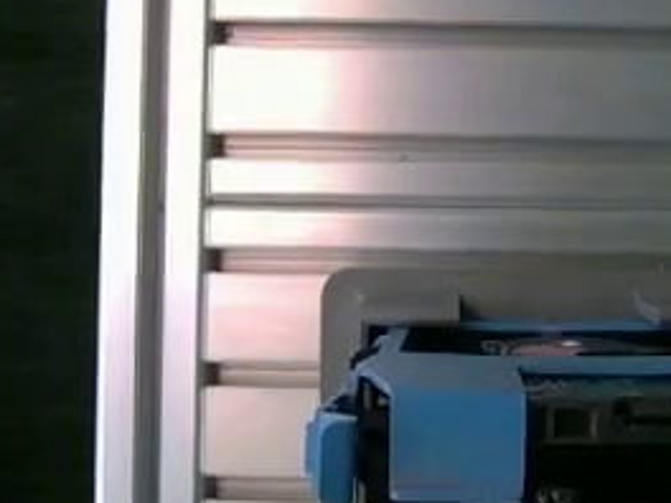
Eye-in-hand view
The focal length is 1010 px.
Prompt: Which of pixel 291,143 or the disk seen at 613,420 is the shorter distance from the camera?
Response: The disk seen at 613,420.

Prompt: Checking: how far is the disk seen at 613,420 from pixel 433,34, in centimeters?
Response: 18.9 cm.

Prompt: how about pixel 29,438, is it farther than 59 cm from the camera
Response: Yes.

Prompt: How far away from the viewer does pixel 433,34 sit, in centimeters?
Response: 34.8 cm.

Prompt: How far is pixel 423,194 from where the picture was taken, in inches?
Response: 13.8 in.

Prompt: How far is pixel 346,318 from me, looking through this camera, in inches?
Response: 13.7 in.

